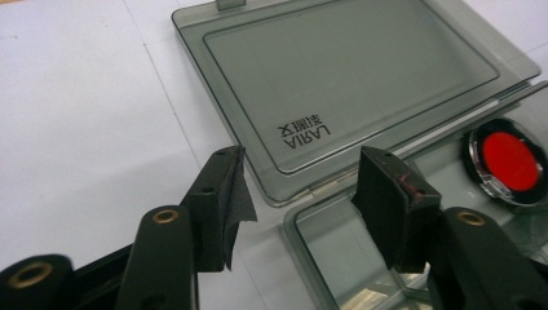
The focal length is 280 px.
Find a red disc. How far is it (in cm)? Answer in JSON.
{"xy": [508, 158], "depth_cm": 17.9}
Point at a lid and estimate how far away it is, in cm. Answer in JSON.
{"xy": [335, 76], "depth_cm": 19.0}
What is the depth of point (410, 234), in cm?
7.3
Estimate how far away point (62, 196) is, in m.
0.14
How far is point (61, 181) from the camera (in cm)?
13.8
